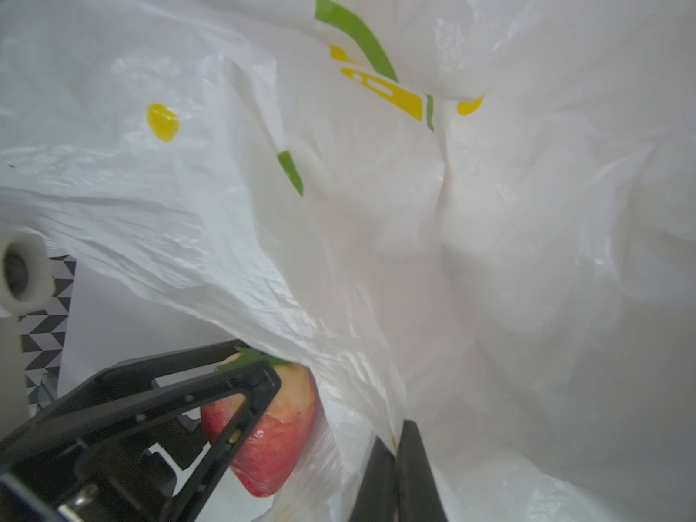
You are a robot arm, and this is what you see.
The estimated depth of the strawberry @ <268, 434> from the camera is six inches.
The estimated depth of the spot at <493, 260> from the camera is six inches.
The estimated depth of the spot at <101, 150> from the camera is four inches.
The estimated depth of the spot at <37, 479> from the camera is four inches.
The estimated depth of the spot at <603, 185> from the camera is five inches.
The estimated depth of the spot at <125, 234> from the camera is four inches.
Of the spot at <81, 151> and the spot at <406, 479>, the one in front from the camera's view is the spot at <406, 479>.
